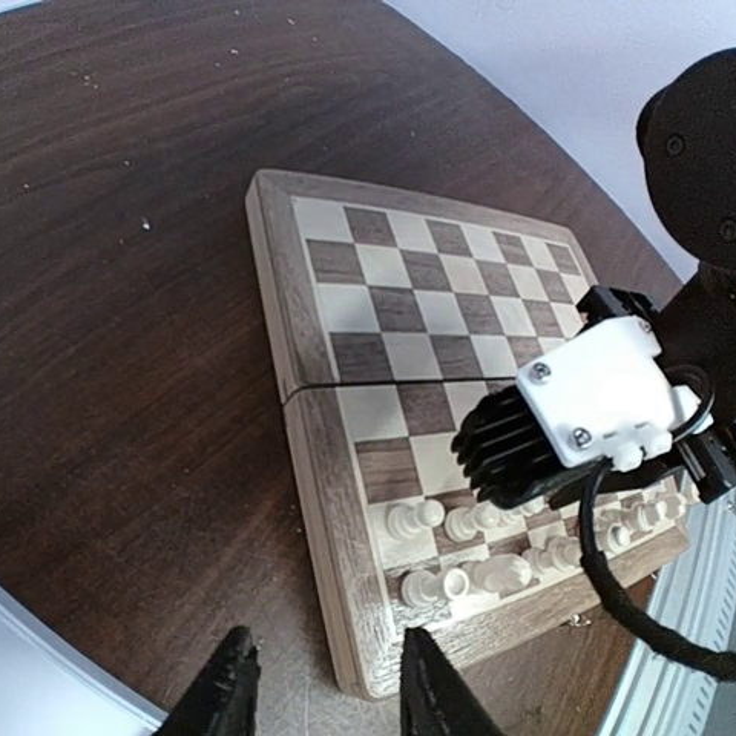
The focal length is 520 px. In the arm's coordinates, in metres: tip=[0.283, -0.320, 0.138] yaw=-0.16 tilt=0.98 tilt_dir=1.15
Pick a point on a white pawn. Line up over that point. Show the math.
White pawn: pixel (408, 520)
Spot straight below the gripper: (218, 643)
Offset right in the picture ~ 0.078 m
Offset up in the picture ~ 0.057 m
Picture right, in the arm's axes = (cos(yaw), sin(yaw)) = (cos(-0.16), sin(-0.16)) = (0.987, -0.159)
Picture up, in the arm's axes = (-sin(yaw), cos(yaw)) = (0.159, 0.987)
Move = offset right * picture right + offset up * picture up = 0.078 * (0.987, -0.159) + 0.057 * (0.159, 0.987) = (0.086, 0.044) m
New position = tip + move = (0.283, -0.320) + (0.086, 0.044) = (0.369, -0.276) m
Length of the move = sqrt(0.086**2 + 0.044**2) = 0.097 m
Lined up before the move (within 0.02 m)? 0.097 >= 0.02, so no
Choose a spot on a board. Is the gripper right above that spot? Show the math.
Board: pixel (408, 299)
Spot straight below the gripper: (218, 643)
Offset right in the picture ~ 0.085 m
Offset up in the picture ~ 0.183 m
Picture right, in the arm's axes = (cos(yaw), sin(yaw)) = (cos(-0.16), sin(-0.16)) = (0.987, -0.159)
Picture up, in the arm's axes = (-sin(yaw), cos(yaw)) = (0.159, 0.987)
Move = offset right * picture right + offset up * picture up = 0.085 * (0.987, -0.159) + 0.183 * (0.159, 0.987) = (0.113, 0.167) m
New position = tip + move = (0.283, -0.320) + (0.113, 0.167) = (0.396, -0.153) m
Length of the move = sqrt(0.113**2 + 0.167**2) = 0.202 m
Lined up (within 0.02 m)? 0.202 >= 0.02, so no
